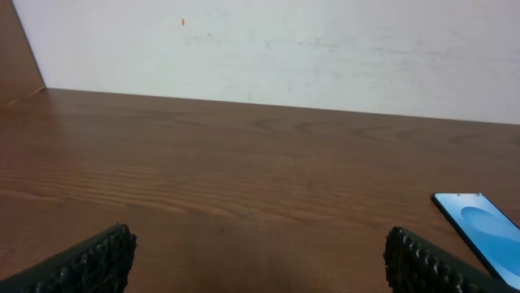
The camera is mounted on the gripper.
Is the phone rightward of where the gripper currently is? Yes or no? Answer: yes
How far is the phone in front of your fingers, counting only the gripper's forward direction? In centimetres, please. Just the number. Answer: 16.5
